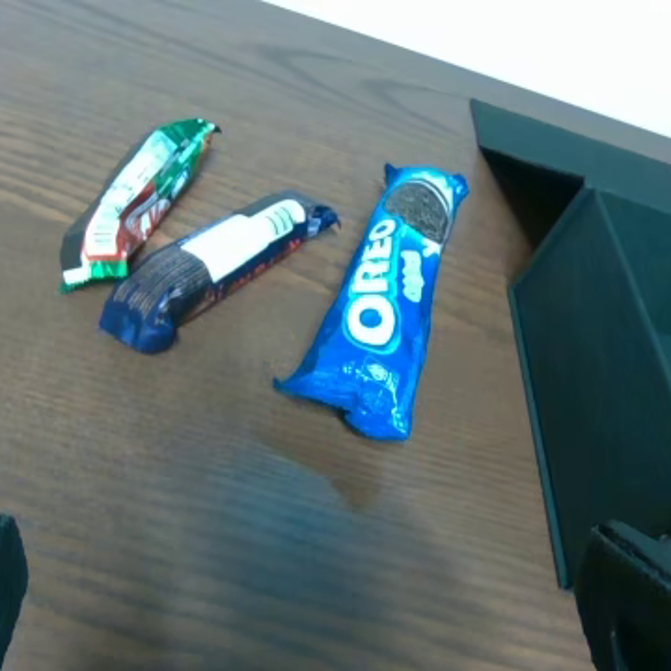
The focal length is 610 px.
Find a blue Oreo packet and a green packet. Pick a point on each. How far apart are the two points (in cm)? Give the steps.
Blue Oreo packet: at (356, 375), depth ≈ 24.8 cm
Green packet: at (109, 233), depth ≈ 26.6 cm
Difference in the image plane ≈ 12.4 cm
Depth difference = 26.6 - 24.8 = 1.8 cm
Straight-line distance = sqrt(difference in the image plane^2 + depth difference^2) = sqrt(12.4^2 + 1.8^2) = 12.5 cm
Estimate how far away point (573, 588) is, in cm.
24.6
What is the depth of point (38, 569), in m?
0.199
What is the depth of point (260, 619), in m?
0.208
